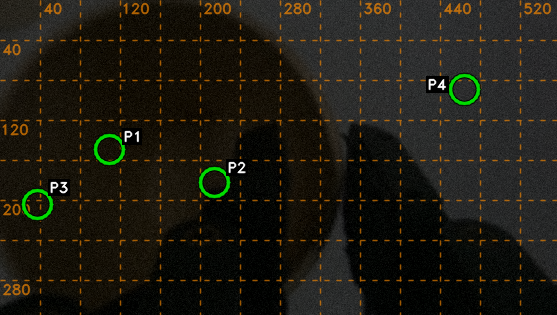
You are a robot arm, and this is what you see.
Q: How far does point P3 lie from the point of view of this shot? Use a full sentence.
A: The distance between the lens and point P3 is 10.5 cm.
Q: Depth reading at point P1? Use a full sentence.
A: The depth of point P1 is 13.7 cm.
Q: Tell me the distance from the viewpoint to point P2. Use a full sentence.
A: The distance between the lens and point P2 is 16.8 cm.
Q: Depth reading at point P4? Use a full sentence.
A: Point P4 appears at a camera distance of 17.2 cm.
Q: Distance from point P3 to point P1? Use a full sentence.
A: A string stretched from point P1 to point P3 would measure 3.5 cm.
